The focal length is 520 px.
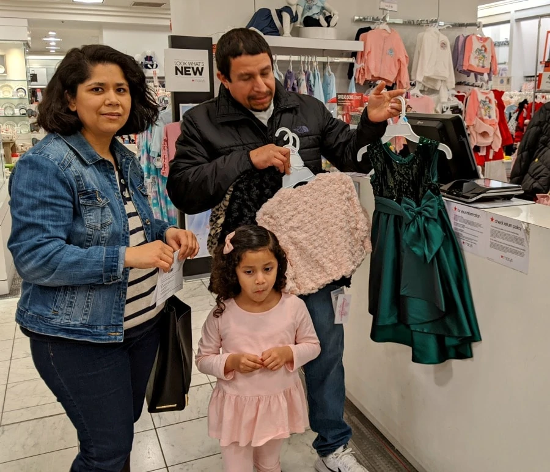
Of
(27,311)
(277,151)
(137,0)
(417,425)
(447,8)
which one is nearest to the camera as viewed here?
(27,311)

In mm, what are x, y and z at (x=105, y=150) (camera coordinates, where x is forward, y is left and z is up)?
(1474, 478, 242)

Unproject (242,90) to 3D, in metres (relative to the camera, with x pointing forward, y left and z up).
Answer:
(1.72, 0.11, 0.48)

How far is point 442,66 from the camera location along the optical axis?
5195mm

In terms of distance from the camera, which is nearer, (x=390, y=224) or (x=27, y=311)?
(x=27, y=311)

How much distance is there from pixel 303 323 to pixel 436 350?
0.47m

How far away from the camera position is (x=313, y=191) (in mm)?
1782

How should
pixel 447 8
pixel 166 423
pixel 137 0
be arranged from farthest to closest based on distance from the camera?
pixel 137 0
pixel 447 8
pixel 166 423

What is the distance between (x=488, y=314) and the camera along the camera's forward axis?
1711mm

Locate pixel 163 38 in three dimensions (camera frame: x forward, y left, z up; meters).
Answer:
(9.73, 2.07, 3.67)

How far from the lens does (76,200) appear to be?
52.1 inches

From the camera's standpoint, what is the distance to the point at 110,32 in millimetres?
9281

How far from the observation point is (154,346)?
164cm

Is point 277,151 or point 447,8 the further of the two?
point 447,8

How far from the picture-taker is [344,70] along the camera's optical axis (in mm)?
5039

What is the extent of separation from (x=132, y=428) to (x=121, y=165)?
0.77m

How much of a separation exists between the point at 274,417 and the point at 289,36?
3.45 metres

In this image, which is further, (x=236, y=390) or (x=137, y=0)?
(x=137, y=0)

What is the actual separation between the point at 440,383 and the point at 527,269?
641 mm

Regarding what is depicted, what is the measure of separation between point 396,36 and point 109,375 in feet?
14.6

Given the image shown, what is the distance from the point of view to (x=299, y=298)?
1843mm

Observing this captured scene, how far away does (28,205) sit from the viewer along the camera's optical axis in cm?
125

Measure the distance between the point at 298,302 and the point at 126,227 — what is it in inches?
25.9
